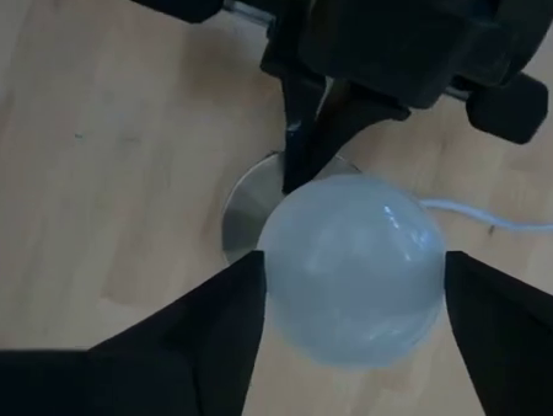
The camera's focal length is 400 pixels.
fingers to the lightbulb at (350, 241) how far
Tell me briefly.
From the fingertips, the distance to the lightbulb at (350, 241) comes to 0.7 centimetres.
